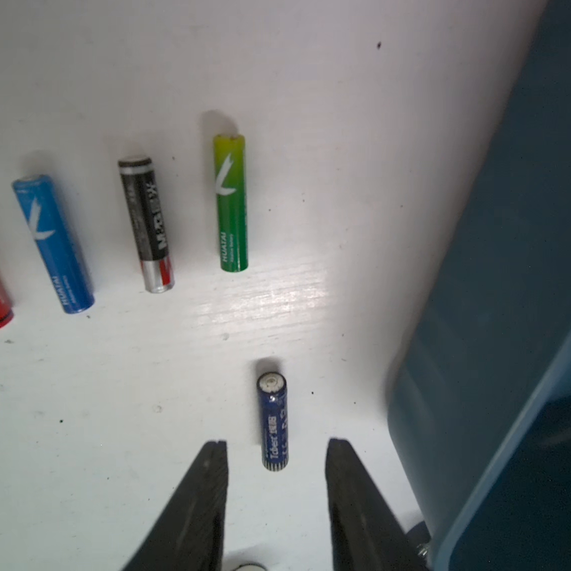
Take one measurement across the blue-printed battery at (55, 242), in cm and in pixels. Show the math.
Actual size ≈ 4.3 cm
Edges: (29, 177), (82, 310)
Size in the image = √((82 - 29)² + (310 - 177)²) = 143 px
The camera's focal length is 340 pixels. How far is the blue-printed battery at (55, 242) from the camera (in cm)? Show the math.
Depth = focal length · actual size / size in the image = 340 · 4.3 / 143 = 10.2 cm
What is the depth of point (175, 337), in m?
0.138
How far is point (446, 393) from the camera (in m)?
0.125
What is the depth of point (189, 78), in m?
0.101
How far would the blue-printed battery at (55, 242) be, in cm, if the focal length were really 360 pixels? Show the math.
Depth = focal length · actual size / size in the image = 360 · 4.3 / 143 = 10.8 cm
